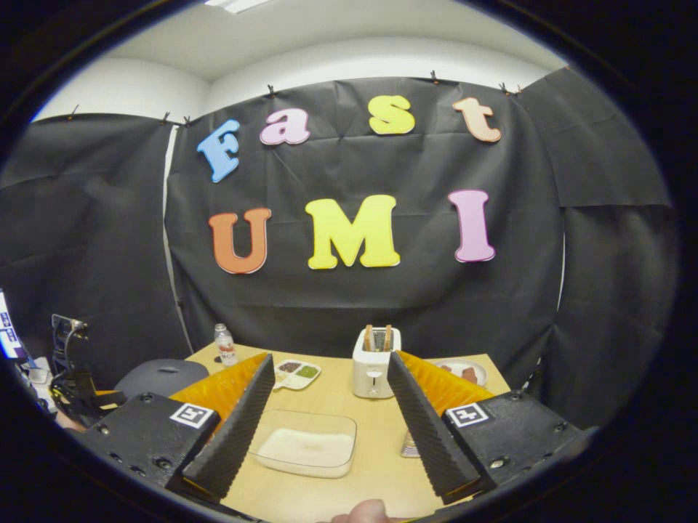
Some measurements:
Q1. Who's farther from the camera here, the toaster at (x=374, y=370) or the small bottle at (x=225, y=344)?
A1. the small bottle

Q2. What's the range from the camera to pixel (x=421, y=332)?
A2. 83.7cm

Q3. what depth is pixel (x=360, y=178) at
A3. 86.7cm

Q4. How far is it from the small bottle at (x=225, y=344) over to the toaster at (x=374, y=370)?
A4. 48.7cm

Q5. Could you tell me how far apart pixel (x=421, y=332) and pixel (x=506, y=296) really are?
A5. 39.0cm

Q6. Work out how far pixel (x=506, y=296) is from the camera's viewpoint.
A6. 76.8cm

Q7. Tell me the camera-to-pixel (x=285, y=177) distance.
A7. 90.1cm

